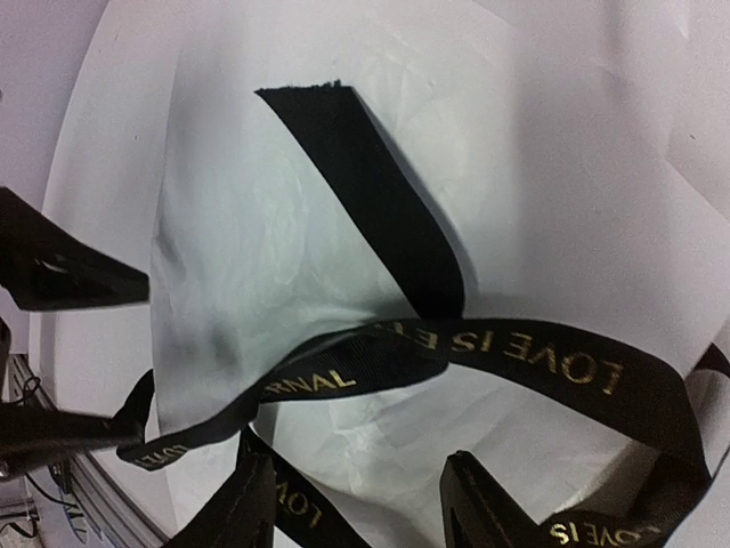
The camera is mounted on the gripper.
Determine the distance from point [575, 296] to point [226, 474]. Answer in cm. Approximately 16.5 cm
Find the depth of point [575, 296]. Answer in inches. Approximately 5.0 in
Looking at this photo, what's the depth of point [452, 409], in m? Approximately 0.134 m
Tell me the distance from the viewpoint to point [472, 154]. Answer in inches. Approximately 5.9 in
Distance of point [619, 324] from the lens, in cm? Approximately 11.8 cm
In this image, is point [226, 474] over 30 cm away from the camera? No
